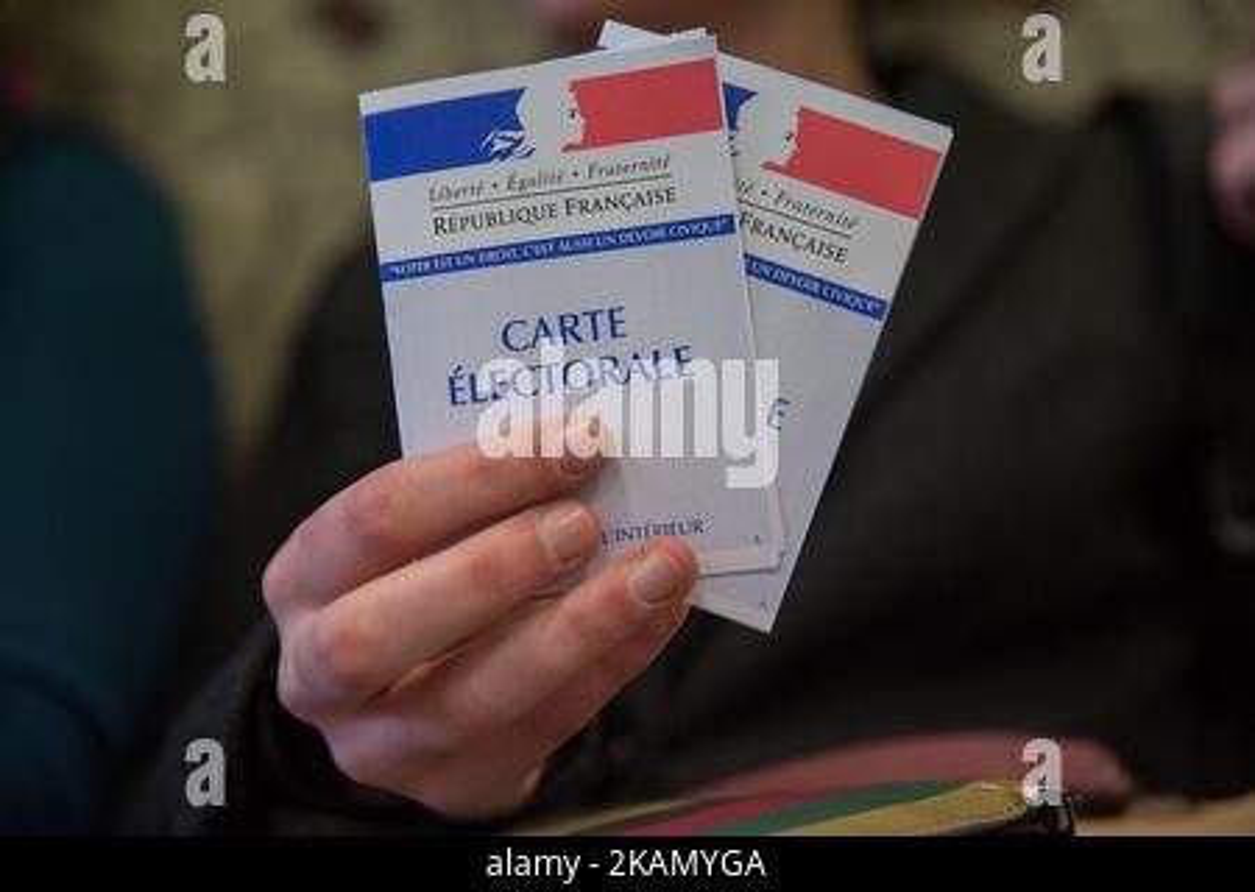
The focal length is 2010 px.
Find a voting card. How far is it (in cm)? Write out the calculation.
Location: (812, 268)
Edge pixels: (768, 625), (824, 90)
Span in pixels = √((824 − 768)² + (625 − 90)²) = 538 px
Real span ≈ 10.6 cm
Depth = focal length × real span ÷ span in pixels = 2010 × 10.6 ÷ 538 = 39.6 cm
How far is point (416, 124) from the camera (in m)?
0.396
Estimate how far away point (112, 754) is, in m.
0.536
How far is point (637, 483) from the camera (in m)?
0.400
